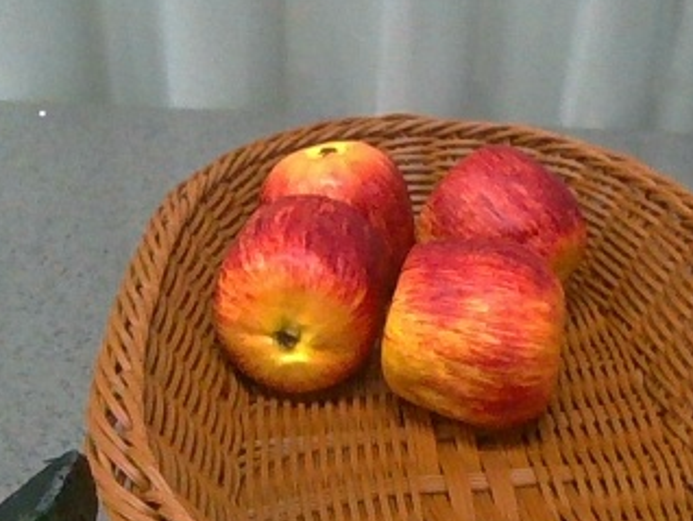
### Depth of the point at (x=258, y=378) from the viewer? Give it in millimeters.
It's about 329 mm away.

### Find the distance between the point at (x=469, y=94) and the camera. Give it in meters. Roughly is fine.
Around 0.69 m.

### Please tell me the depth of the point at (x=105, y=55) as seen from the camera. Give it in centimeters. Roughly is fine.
The depth is 70 cm.

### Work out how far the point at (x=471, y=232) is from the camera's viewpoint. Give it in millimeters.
354 mm, roughly.

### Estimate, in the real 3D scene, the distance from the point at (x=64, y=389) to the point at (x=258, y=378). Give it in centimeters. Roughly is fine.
Around 9 cm.

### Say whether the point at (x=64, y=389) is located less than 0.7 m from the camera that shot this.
yep

